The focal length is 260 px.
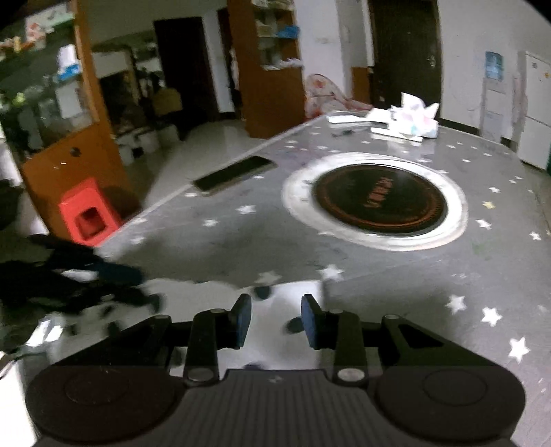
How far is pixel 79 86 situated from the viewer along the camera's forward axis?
1.240 m

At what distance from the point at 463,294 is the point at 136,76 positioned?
17.182 feet

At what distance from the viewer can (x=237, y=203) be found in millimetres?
420

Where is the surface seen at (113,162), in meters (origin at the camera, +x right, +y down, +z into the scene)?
(-1.210, -0.564, 1.592)

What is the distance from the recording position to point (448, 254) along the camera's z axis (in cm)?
26.6

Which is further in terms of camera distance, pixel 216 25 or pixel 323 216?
pixel 216 25

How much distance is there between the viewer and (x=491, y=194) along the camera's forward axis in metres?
0.356

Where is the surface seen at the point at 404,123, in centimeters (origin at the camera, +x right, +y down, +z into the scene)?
(34.5, -30.4, 56.8)

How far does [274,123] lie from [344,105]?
2.908ft

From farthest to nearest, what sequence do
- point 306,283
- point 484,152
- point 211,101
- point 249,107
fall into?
1. point 211,101
2. point 249,107
3. point 484,152
4. point 306,283

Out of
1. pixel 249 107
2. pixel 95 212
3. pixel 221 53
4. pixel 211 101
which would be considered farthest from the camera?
pixel 211 101

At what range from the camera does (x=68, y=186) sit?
4.445 feet

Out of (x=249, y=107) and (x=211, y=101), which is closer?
(x=249, y=107)

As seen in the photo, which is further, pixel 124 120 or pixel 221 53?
pixel 221 53

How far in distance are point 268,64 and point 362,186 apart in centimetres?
296.0

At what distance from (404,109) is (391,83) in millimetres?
3484

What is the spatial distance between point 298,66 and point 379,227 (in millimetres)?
3279

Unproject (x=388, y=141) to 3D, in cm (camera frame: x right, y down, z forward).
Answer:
(29.6, -25.2, 58.7)

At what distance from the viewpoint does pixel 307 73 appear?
2838 millimetres

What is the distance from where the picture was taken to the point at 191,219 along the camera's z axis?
1.310 ft

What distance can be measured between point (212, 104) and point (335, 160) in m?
4.224

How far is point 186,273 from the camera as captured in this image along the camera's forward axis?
30.1cm

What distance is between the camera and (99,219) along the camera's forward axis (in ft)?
4.675
